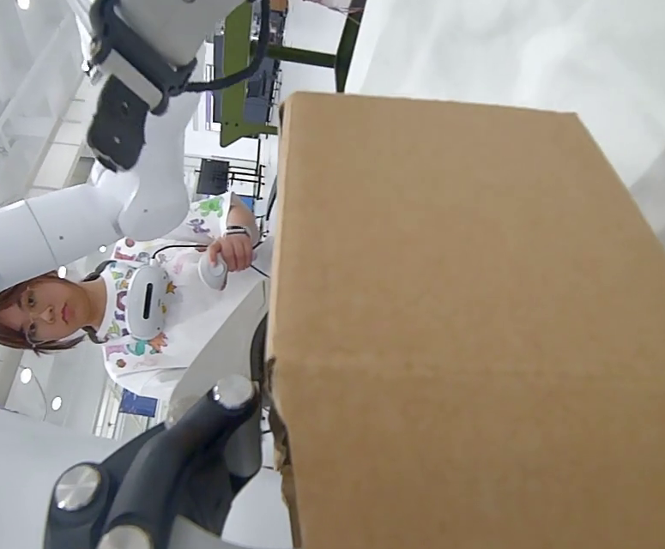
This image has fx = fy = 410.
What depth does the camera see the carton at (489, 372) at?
68 mm.
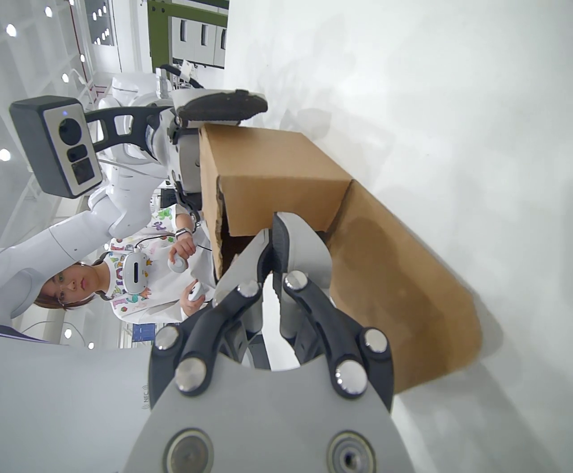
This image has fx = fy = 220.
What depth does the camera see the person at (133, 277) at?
754 mm.
